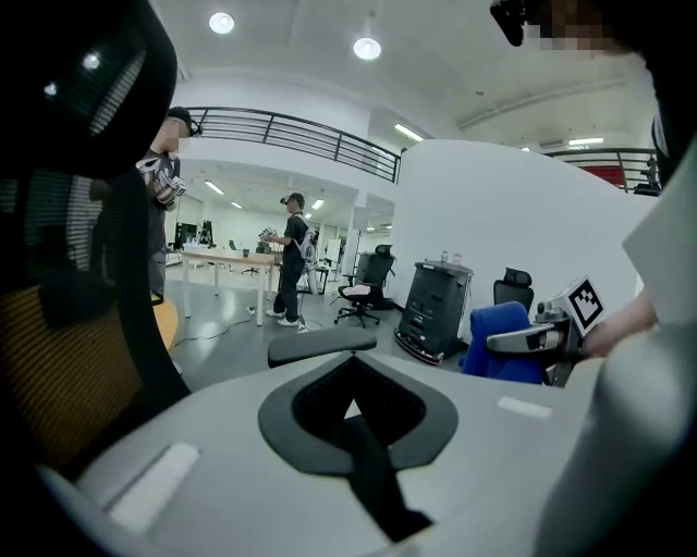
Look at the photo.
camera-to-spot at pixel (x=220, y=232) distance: 17.9 ft
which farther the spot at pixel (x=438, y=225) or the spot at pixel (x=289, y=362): the spot at pixel (x=438, y=225)
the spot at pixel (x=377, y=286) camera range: 7.0 ft
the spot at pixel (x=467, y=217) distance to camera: 6.4 ft
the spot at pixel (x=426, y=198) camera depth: 8.8 ft
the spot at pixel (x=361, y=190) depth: 10.7 ft
